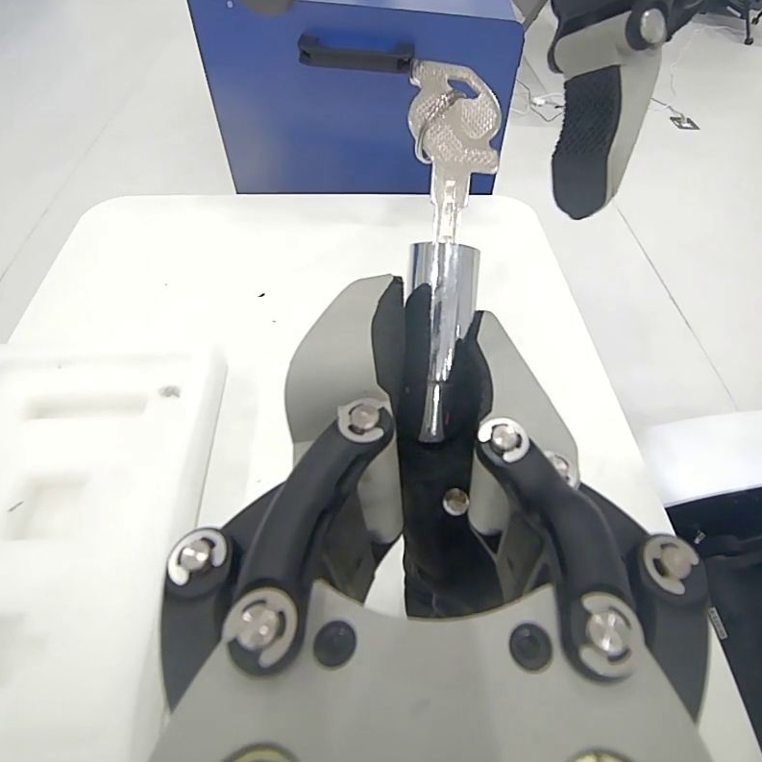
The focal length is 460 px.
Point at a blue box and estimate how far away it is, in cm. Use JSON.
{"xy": [310, 89], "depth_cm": 59.5}
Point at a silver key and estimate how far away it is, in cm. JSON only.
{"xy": [455, 128], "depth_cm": 12.6}
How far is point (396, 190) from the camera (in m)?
0.695
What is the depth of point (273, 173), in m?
0.687
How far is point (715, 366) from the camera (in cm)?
128.3
